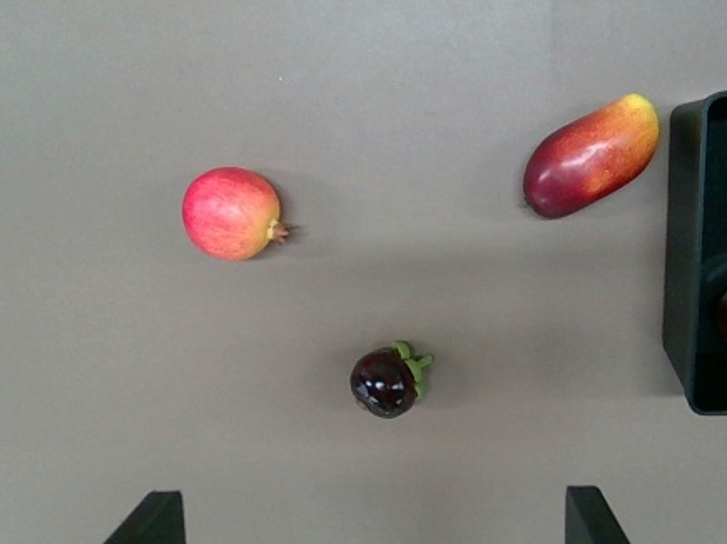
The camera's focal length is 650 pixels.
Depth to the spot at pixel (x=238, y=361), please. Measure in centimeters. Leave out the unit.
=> 62
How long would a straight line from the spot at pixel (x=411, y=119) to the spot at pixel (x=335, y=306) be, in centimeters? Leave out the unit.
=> 18
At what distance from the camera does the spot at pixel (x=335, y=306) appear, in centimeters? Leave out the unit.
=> 60
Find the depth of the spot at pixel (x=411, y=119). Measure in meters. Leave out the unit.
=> 0.54
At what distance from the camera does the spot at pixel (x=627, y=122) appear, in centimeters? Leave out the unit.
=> 47
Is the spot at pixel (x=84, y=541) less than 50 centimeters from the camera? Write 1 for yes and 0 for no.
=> 0
